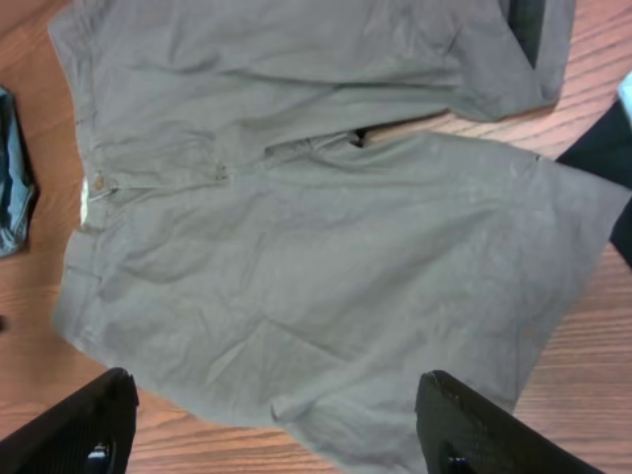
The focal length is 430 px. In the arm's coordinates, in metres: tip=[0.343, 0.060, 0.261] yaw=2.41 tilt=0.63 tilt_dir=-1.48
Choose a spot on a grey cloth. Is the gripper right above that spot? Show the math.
Grey cloth: pixel (307, 263)
Going straight down, the gripper lands at: (439, 276)
Error right in the picture ≈ -0.114 m
Error up in the picture ≈ 0.005 m
Picture right, in the arm's axes = (cos(yaw), sin(yaw)) = (cos(2.41), sin(2.41)) = (-0.744, 0.668)
Picture up, in the arm's axes = (-sin(yaw), cos(yaw)) = (-0.668, -0.744)
Move = error right × picture right + error up × picture up = -0.114 × (-0.744, 0.668) + 0.005 × (-0.668, -0.744) = (0.081, -0.080) m
Target = tip + move = (0.343, 0.060) + (0.081, -0.080) = (0.424, -0.020) m
Distance to move = √(0.081² + (-0.080)²) = 0.114 m
Lined up (within 0.02 m)? 0.114 ≥ 0.02, so no
